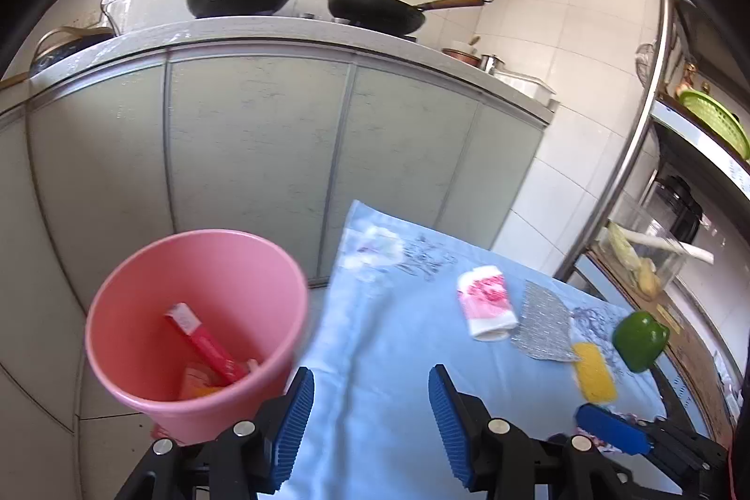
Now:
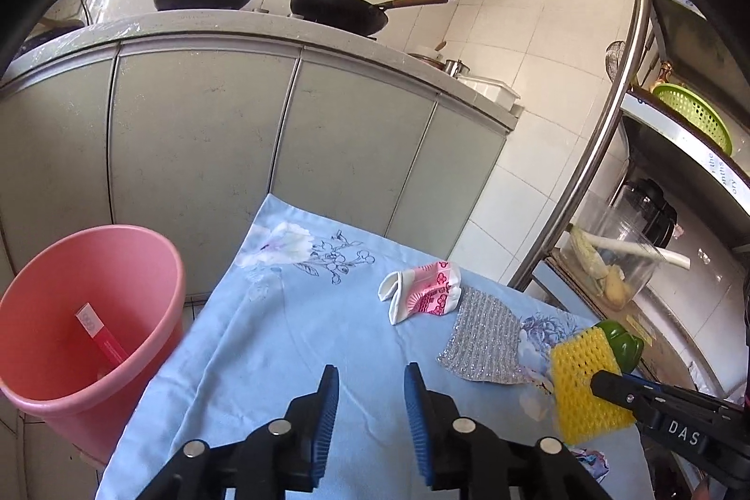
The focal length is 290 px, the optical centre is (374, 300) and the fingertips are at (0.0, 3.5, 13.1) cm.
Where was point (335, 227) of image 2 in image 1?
[418, 231]
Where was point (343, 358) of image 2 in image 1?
[446, 344]
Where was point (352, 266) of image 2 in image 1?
[440, 266]
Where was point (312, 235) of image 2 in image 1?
[401, 239]
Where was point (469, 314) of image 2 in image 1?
[531, 305]
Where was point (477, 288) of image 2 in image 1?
[535, 283]
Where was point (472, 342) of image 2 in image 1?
[536, 328]
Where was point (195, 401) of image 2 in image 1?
[343, 384]
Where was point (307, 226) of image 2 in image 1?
[394, 230]
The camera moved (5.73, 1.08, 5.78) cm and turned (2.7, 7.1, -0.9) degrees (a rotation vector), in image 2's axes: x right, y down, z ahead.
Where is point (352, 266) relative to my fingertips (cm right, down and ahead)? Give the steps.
Match in image 1: (440, 266)
Lens distortion: small
With the camera's turn undone = (440, 266) rotated by (-2.7, -7.1, 0.9) degrees = (403, 281)
Shift in x = 403 - 352 = 51 px
Pixels from centre = 403 - 374 = 29 px
Depth = (focal length × move right - pixels from centre × move ahead) / shift = (290 × 5.73 - 29 × 5.78) / 51 = (1661.7 - 167.62) / 51 = 1494.08 / 51 = 29.3 cm
Right of the camera = (x - centre x) × depth / focal length = (352 - 374) × 29.3 / 290 = -2.2 cm
Down from the camera = (y - centre y) × depth / focal length = (266 - 300) × 29.3 / 290 = -3.4 cm
Offset = (right, down, depth) - fingertips = (-2.2, -3.4, 29.3) - (0.0, 3.5, 13.1) = (-2.2, -6.9, 16.2) cm
Would the fingertips close on that exact spot? no
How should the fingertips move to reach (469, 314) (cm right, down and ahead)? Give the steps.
Match in image 1: (531, 305)
Lens distortion: too large to triangulate
Depth by eye ≈ 28.5 cm
Right of the camera ≈ 9.7 cm
Down from the camera ≈ 1.5 cm
Offset = (right, down, depth) - fingertips = (9.7, 1.5, 28.5) - (0.0, 3.5, 13.1) = (9.7, -2.0, 15.4) cm
Would the fingertips close on that exact spot? no
